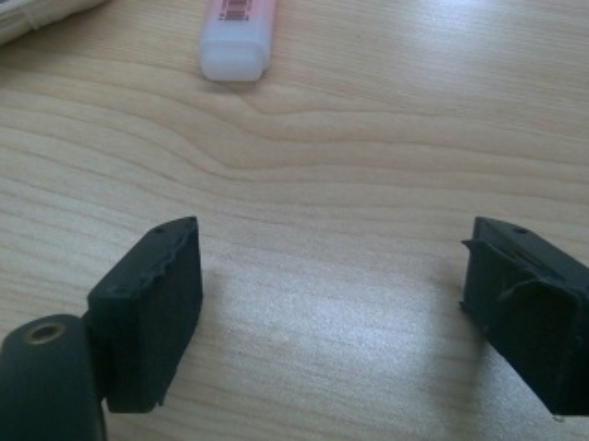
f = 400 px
Q: From this vantage point, how far off is the point at [391, 37]?
A) 16 cm B) 29 cm C) 9 cm D) 5 cm
A: A)
Q: How much distance lies between the point at [391, 37] and the point at [284, 125], point to point?
A) 4 cm B) 6 cm
A: B)
Q: How do the point at [284, 125] and the point at [267, 247] compare, which is closer to the camera?
A) the point at [284, 125] B) the point at [267, 247]
A: B)
Q: Can you tell how far the point at [569, 219] is from the camera?
A) 7 cm B) 12 cm
A: B)
Q: Distance of the point at [466, 309] relative to the point at [267, 247]?
A) 3 cm B) 6 cm C) 1 cm D) 11 cm
A: B)
Q: Is the point at [435, 195] less than 6 cm from the camera?
A) Yes B) No
A: B)
Q: Checking: how far is the point at [466, 309] from my camera right now?
A) 6 cm B) 10 cm C) 19 cm
A: B)
Q: Checking: how far is the point at [223, 346] from my camera right now?
A) 10 cm B) 22 cm
A: A)
